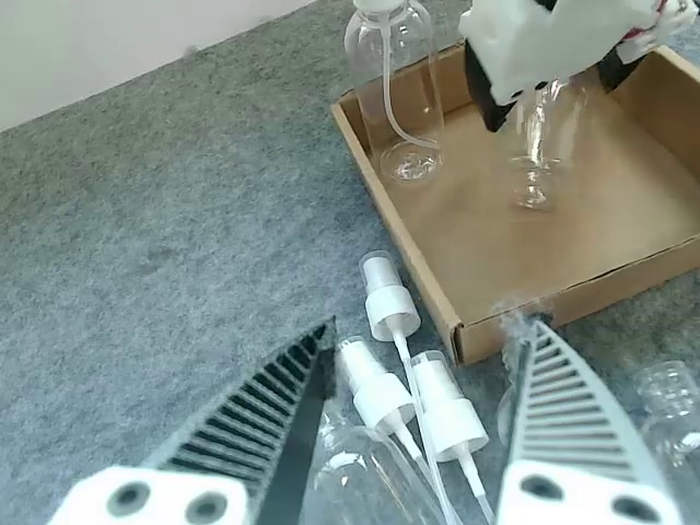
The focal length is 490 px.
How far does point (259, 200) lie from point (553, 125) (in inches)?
6.78

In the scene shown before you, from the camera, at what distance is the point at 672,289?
215 mm

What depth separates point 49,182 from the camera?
36.4 cm

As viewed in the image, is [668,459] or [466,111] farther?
[466,111]

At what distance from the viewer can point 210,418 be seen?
95 millimetres

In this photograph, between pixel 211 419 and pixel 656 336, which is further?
pixel 656 336

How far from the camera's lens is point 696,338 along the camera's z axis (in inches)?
7.97

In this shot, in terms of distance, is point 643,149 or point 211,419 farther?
point 643,149

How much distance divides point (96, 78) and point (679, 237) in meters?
0.421

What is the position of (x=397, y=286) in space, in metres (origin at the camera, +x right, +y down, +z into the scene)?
(0.022, 0.011, 0.229)

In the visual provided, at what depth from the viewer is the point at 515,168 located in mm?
267

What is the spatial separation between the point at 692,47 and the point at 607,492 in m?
0.306

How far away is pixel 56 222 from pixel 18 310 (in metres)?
0.066

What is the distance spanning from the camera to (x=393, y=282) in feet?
0.756

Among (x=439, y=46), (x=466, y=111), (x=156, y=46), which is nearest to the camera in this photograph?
(x=466, y=111)

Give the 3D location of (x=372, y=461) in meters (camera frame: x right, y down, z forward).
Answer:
(0.009, 0.083, 0.206)

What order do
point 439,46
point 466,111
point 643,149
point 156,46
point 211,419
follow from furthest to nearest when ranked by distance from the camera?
point 156,46 → point 439,46 → point 466,111 → point 643,149 → point 211,419

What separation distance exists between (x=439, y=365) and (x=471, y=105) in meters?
0.168

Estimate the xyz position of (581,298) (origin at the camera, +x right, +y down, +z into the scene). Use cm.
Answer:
(9.3, 1.5, 19.9)

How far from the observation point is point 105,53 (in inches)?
15.43

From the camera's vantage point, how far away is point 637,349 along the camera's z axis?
0.206 m

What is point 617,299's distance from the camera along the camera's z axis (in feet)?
0.701

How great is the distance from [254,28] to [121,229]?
20.3 cm
